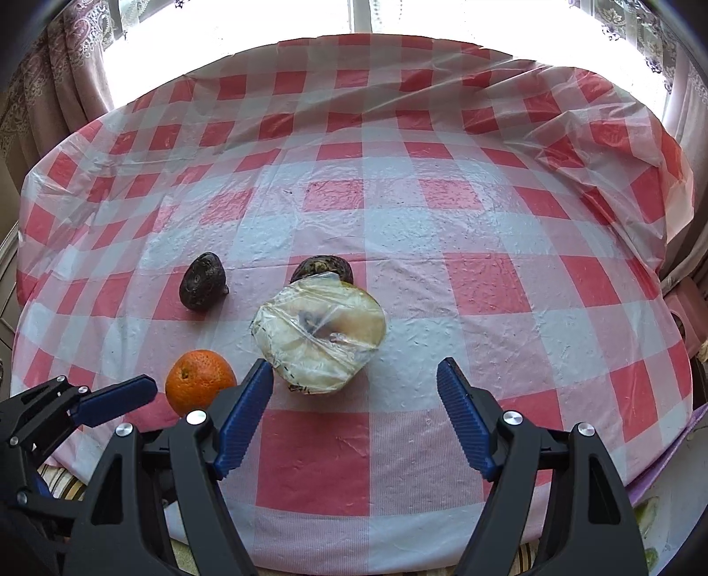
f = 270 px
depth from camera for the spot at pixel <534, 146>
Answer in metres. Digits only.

0.297

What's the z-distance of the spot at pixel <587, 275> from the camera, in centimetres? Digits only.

17.2

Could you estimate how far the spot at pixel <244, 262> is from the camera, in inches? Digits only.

7.8

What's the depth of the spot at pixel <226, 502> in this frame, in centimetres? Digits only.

9.8

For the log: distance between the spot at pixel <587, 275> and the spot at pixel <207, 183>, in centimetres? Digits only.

42.9

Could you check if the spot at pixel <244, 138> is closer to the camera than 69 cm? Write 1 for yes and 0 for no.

1

